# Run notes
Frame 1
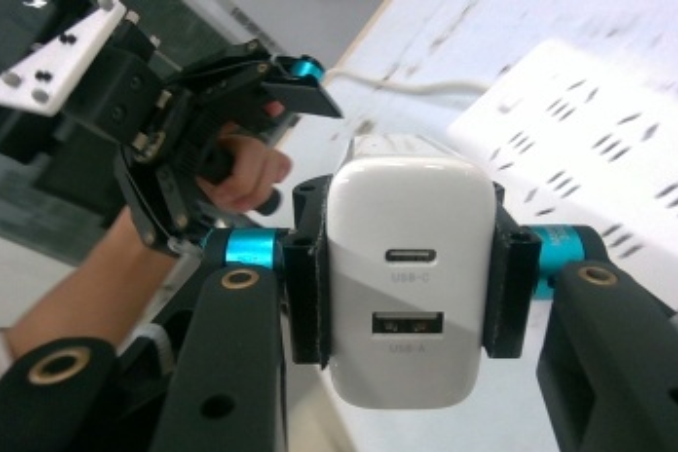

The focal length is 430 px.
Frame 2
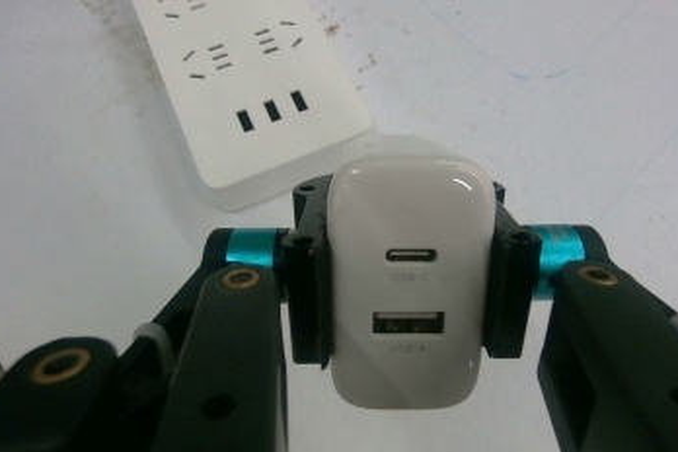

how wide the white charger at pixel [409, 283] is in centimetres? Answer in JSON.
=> {"answer_cm": 3.3}
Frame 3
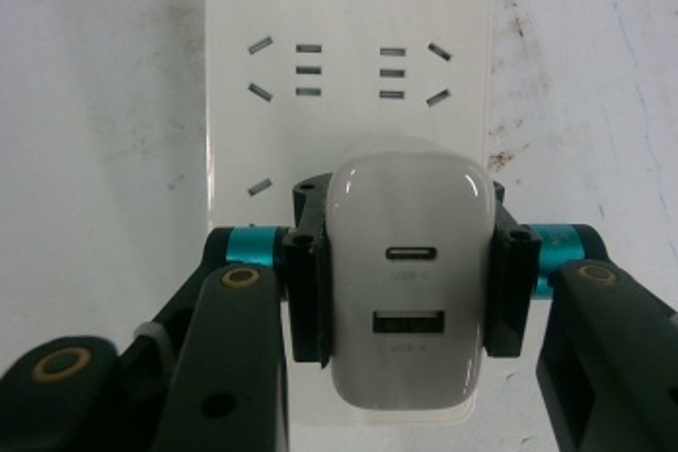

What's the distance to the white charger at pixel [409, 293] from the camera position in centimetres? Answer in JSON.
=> {"answer_cm": 9.1}
